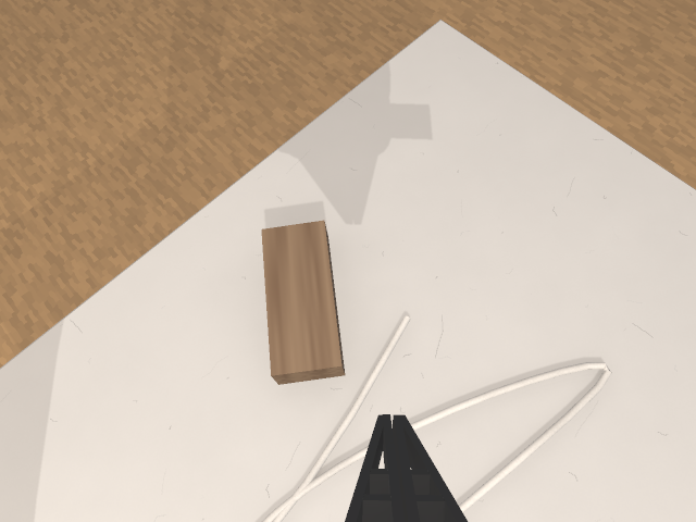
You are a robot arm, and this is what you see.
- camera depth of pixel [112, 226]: 126.4 centimetres
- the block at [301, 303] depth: 26.1 centimetres
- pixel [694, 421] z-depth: 24.4 centimetres
